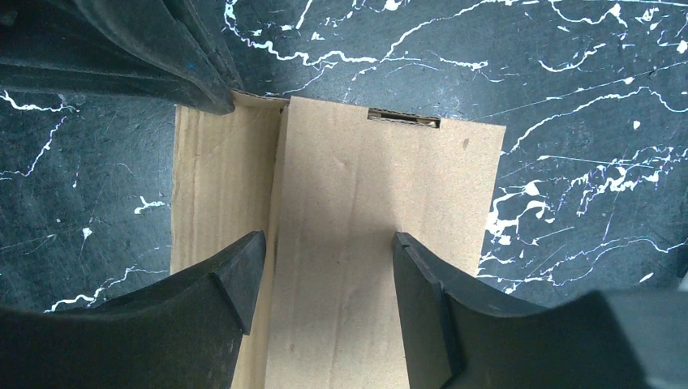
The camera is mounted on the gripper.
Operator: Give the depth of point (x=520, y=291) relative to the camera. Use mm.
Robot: About 221 mm.
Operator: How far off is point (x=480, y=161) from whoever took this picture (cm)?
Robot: About 15 cm.
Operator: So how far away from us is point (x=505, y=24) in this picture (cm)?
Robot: About 19 cm.
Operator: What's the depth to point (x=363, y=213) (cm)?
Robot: About 14 cm.
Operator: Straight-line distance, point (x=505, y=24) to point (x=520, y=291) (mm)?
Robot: About 158 mm.
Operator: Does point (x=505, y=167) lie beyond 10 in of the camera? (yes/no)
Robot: No.
